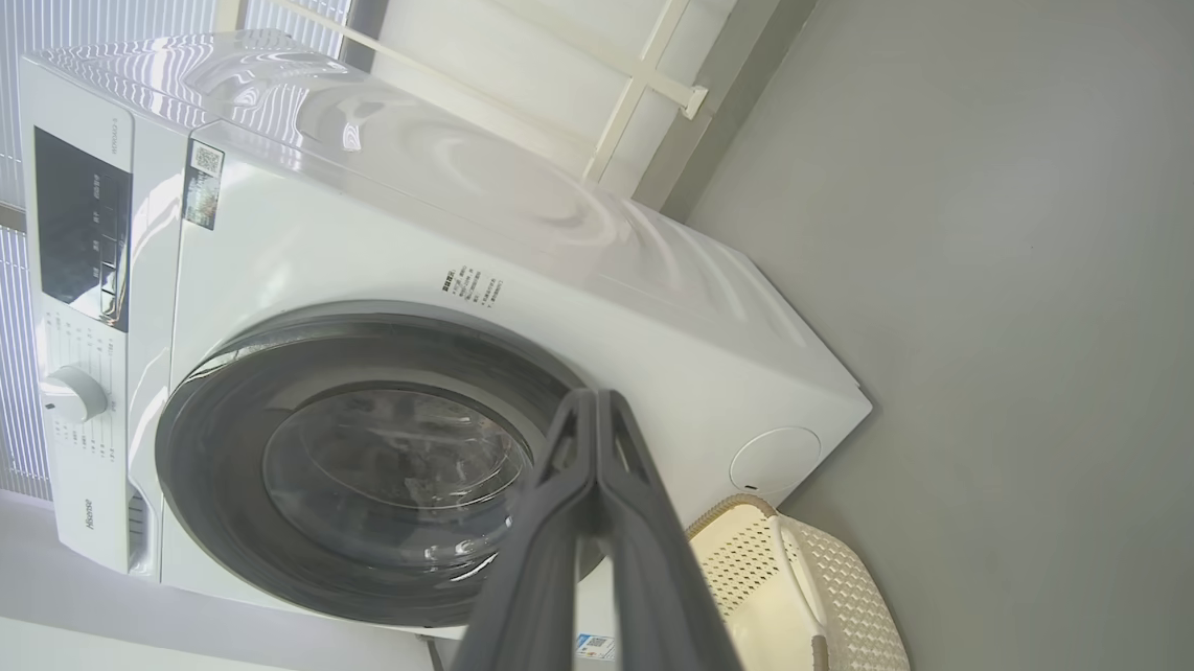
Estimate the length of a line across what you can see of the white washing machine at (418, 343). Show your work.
Actual span ~ 82.4 cm
Edge pixels: (31, 278), (860, 419)
Span in the image = sqrt((860 - 31)**2 + (419 - 278)**2) = 841 px
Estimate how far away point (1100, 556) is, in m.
0.37
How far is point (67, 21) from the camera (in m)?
1.17
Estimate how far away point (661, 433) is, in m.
0.56
